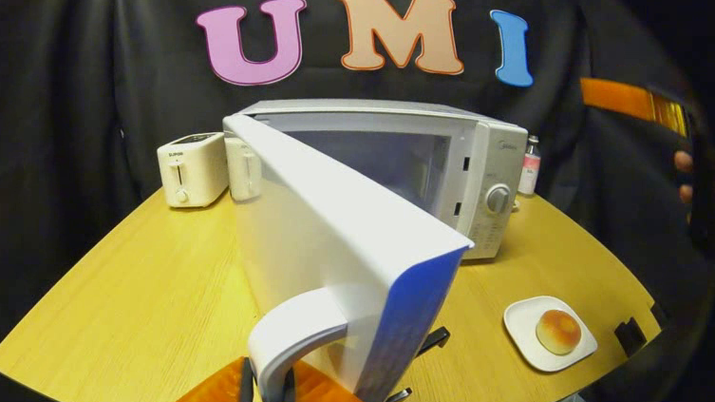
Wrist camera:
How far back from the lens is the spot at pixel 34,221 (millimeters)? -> approximately 373 millimeters
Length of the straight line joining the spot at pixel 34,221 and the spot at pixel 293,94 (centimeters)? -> approximately 75.1 centimeters
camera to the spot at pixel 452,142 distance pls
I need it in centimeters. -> approximately 40.7 centimeters
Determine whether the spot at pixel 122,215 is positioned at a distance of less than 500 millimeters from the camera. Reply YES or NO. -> NO
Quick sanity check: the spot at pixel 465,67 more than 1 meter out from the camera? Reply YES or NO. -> NO
